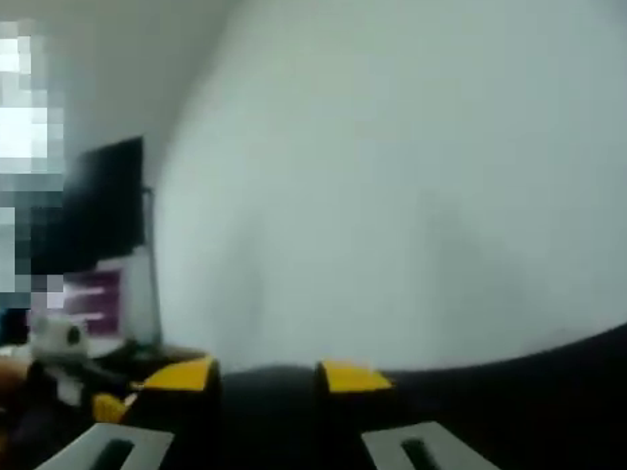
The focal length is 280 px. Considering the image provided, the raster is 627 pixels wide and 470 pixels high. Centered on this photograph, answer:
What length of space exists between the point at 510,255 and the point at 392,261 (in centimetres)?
24.4

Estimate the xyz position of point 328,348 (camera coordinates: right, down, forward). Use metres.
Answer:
(0.047, 0.291, 0.700)

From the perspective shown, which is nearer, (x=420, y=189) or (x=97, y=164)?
(x=420, y=189)

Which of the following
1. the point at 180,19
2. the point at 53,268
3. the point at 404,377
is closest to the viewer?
the point at 404,377

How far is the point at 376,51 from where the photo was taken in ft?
1.779

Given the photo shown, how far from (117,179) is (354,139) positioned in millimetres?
681

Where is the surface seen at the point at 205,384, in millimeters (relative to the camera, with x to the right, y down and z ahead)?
(-37, 54, 86)

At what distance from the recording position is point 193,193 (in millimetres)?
1505

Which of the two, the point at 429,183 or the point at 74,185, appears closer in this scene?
the point at 429,183

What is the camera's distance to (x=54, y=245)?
0.641m

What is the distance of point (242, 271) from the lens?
1.043m

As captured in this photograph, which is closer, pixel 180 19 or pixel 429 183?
pixel 429 183

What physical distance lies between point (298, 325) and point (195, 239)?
921 mm

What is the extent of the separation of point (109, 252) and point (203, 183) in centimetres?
76.8

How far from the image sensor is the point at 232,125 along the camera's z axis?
1.109 metres

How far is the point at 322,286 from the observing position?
72.1cm

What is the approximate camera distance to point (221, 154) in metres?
1.199

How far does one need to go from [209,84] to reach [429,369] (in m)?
1.604

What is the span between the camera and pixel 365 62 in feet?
1.869

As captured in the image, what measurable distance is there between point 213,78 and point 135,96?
2.095ft

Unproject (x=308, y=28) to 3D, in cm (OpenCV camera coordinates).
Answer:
(1.1, -62.6, 70.9)

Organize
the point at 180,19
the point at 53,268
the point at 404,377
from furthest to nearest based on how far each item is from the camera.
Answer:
the point at 180,19 → the point at 53,268 → the point at 404,377

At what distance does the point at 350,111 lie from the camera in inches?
24.55
